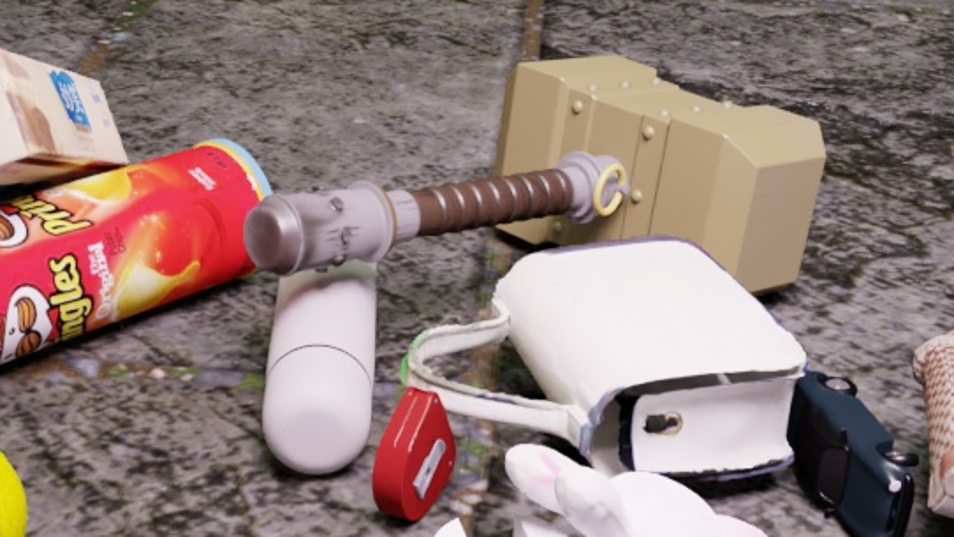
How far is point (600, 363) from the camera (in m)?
0.73
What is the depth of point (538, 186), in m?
0.82
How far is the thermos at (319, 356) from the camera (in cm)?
82.7
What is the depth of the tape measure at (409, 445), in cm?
72.0
